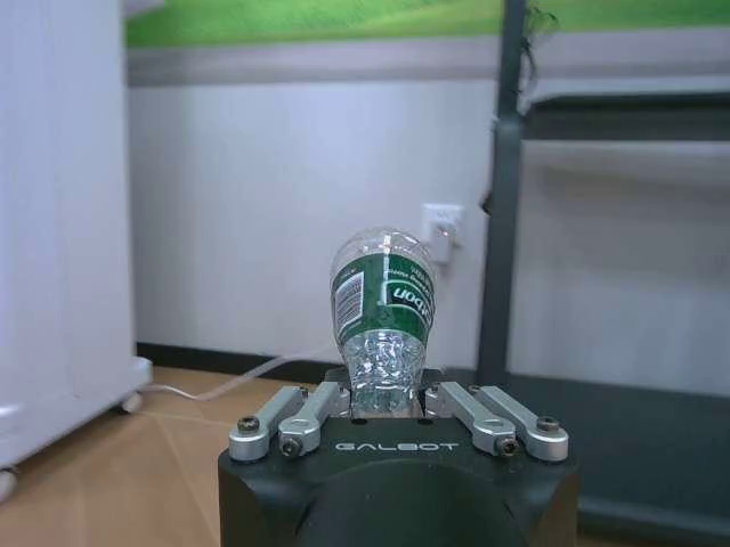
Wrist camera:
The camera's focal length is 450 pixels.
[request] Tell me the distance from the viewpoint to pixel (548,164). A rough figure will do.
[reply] 849 millimeters
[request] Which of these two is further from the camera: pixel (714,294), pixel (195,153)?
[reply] Pixel (195,153)
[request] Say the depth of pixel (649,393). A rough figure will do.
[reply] 813 millimeters
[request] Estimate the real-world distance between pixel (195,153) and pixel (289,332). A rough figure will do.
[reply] 455 millimeters
